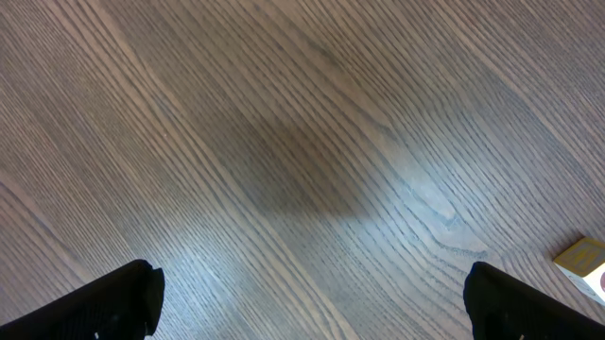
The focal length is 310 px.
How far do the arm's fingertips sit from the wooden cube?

That's about 22.6 cm.

